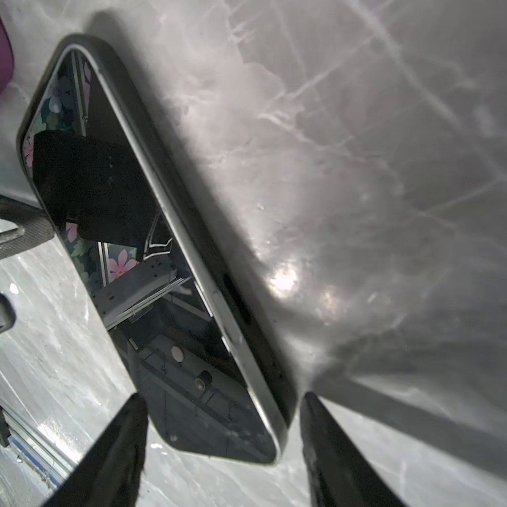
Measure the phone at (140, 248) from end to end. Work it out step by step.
Actual size ≈ 15.4 cm
Edges: (48, 66), (250, 462)
Size in the image = sqrt((250 - 48)^2 + (462 - 66)^2) = 445 px
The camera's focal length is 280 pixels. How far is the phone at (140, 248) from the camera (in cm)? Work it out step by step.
Depth = focal length * actual size / size in the image = 280 * 15.4 / 445 = 9.7 cm
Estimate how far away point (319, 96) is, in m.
0.070
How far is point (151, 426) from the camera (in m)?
0.173
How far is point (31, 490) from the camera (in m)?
0.416
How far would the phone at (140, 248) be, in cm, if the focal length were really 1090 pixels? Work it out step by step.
Depth = focal length * actual size / size in the image = 1090 * 15.4 / 445 = 37.7 cm
